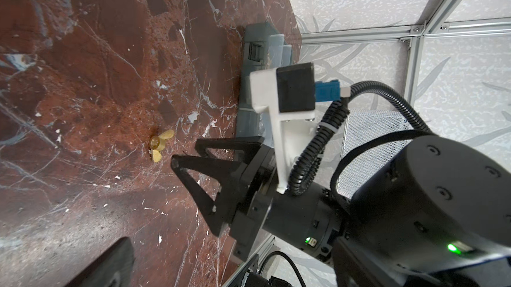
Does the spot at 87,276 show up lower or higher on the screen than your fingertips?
The spot at 87,276 is lower in the photo.
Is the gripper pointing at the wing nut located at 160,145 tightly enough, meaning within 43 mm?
No.
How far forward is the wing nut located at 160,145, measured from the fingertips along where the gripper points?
That'd be 128 mm.
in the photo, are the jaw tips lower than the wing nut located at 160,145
Yes.
